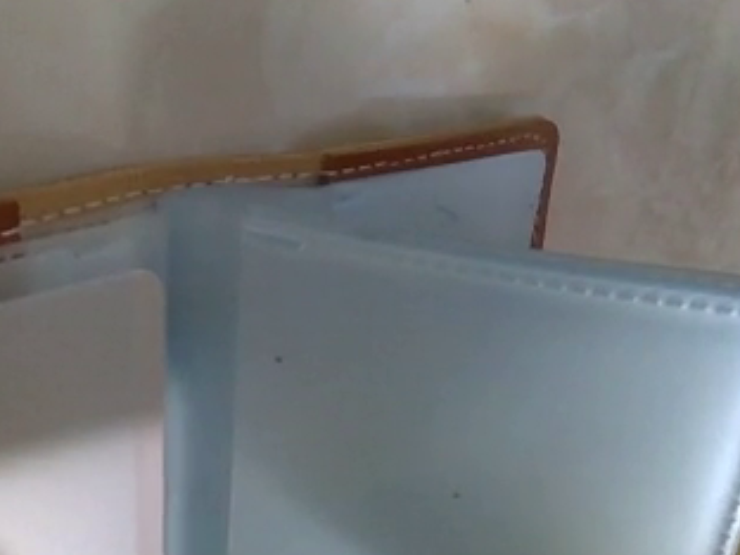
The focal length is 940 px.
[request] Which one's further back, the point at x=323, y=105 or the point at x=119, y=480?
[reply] point at x=323, y=105
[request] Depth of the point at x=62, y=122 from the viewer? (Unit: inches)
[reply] 3.6
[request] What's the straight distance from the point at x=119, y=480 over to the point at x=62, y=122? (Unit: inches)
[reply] 1.6
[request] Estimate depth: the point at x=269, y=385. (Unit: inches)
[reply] 4.1
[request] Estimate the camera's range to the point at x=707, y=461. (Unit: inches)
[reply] 3.7
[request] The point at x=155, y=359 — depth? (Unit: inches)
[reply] 4.1
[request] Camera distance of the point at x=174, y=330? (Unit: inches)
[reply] 4.2
